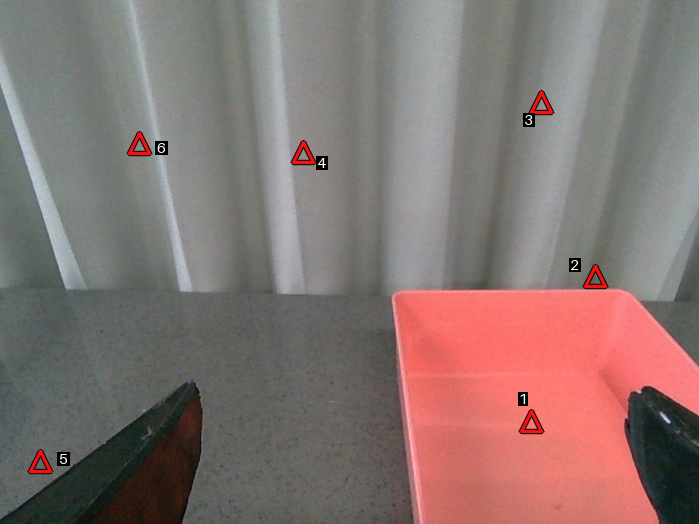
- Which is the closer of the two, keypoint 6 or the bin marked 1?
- The bin marked 1.
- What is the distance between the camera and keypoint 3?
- About 58.4 cm.
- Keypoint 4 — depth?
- About 61.8 cm.
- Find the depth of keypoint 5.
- About 45.8 cm.
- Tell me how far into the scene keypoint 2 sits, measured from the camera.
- About 70.3 cm.
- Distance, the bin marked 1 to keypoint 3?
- About 35.2 cm.
